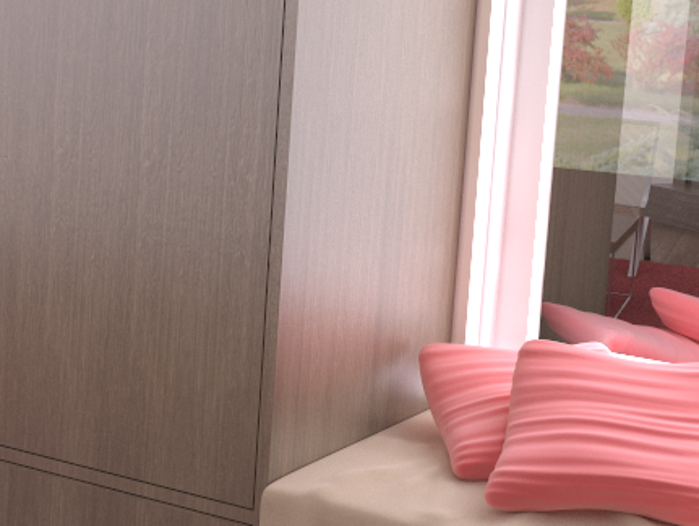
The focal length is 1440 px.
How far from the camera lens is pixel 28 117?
7.91 feet

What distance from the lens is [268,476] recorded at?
2.25 m

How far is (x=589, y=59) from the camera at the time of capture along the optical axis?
8.70 feet

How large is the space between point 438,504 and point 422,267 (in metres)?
0.55

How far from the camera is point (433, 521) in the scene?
2108 mm

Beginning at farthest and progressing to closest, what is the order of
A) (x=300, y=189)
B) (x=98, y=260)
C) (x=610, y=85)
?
1. (x=610, y=85)
2. (x=98, y=260)
3. (x=300, y=189)

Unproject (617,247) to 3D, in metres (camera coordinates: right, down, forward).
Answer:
(0.50, -0.03, 2.67)

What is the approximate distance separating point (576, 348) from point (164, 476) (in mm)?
700

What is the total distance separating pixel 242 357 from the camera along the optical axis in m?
2.25

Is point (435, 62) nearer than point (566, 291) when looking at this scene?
Yes

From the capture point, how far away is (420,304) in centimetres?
261

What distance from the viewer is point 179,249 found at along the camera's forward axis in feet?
7.49

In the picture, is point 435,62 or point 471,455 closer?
point 471,455

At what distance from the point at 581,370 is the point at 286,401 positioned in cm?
48

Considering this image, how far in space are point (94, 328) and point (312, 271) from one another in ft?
1.25

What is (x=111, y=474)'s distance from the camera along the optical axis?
7.90ft

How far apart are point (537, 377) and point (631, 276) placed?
0.42m

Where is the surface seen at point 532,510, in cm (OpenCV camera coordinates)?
(27, 37, 214)

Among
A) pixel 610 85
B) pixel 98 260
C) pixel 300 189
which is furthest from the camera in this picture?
pixel 610 85

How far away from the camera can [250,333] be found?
2233 mm

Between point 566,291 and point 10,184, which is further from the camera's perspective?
point 566,291

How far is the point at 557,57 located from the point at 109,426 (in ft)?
3.45

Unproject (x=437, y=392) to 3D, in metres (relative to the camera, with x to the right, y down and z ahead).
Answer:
(0.15, 0.22, 2.48)
